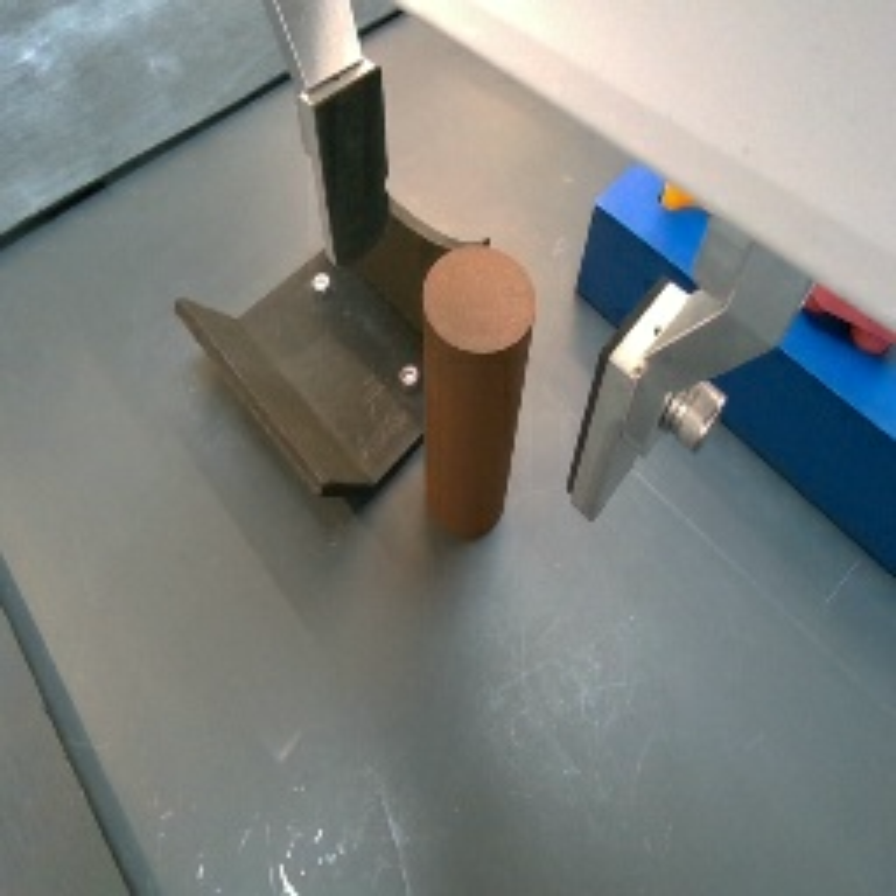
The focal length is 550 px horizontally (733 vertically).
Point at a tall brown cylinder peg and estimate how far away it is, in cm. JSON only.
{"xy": [477, 299], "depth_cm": 19.0}
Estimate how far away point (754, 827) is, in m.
0.210
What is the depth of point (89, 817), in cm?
20.1
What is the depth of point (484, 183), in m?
0.378
